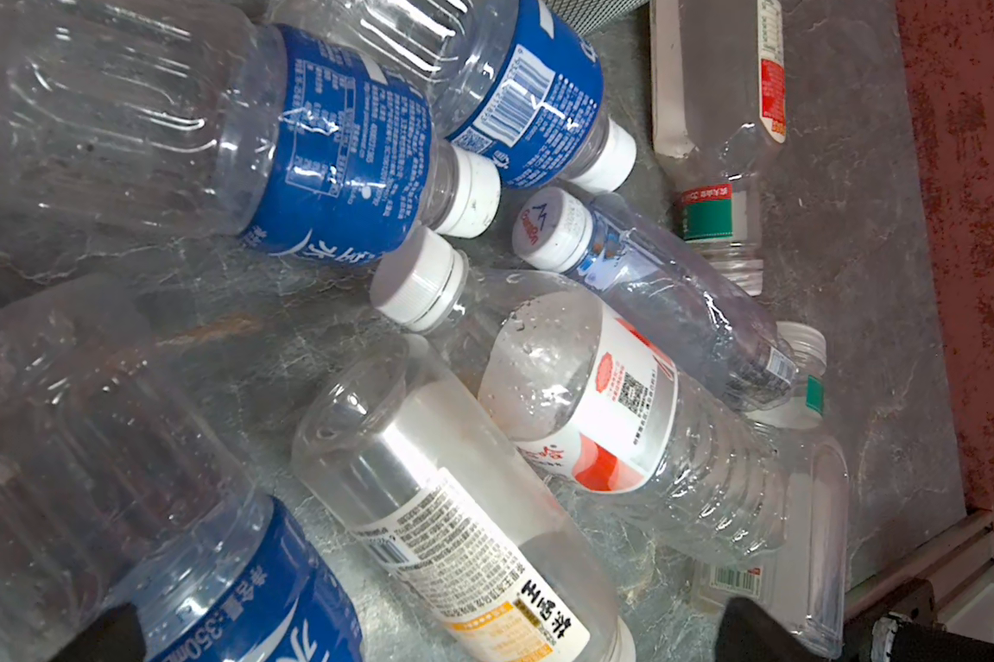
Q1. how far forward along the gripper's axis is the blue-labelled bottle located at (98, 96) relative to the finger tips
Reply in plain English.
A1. Close to 75 millimeters.

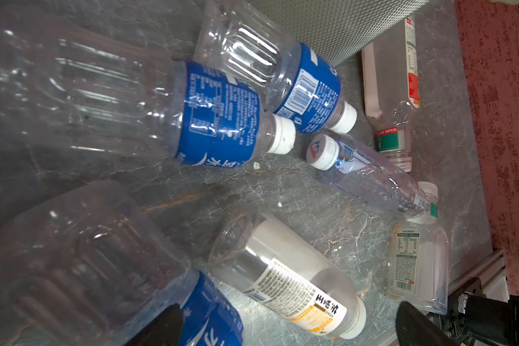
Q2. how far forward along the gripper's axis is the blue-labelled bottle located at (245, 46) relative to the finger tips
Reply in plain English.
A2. Close to 117 millimeters.

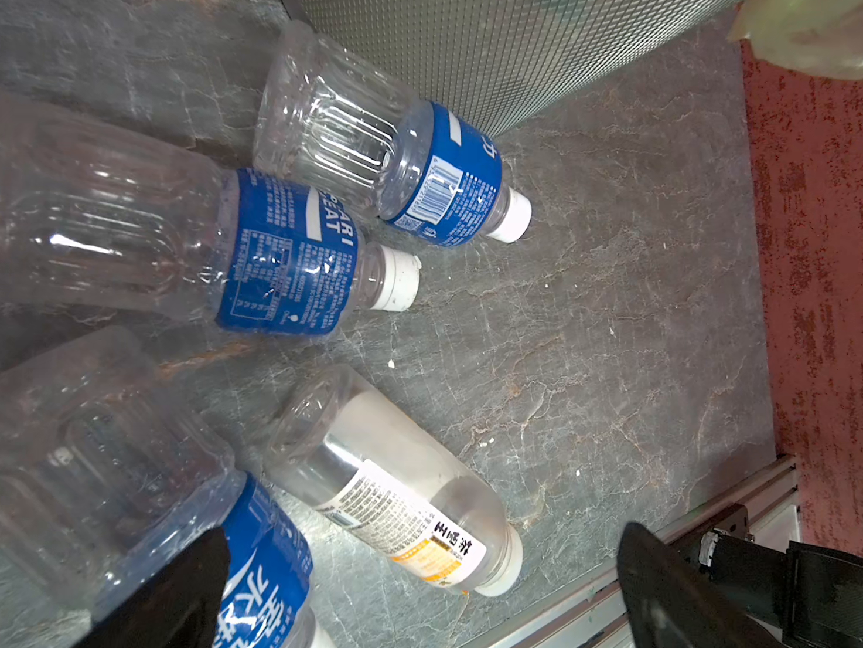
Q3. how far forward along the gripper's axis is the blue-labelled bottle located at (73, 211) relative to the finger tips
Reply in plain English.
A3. Close to 61 millimeters.

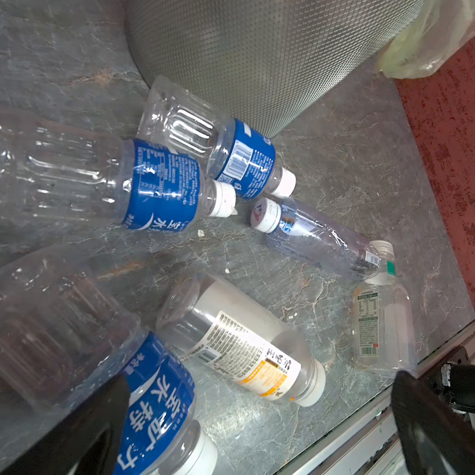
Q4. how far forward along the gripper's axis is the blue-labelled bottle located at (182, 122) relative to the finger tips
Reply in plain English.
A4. Close to 168 millimeters.

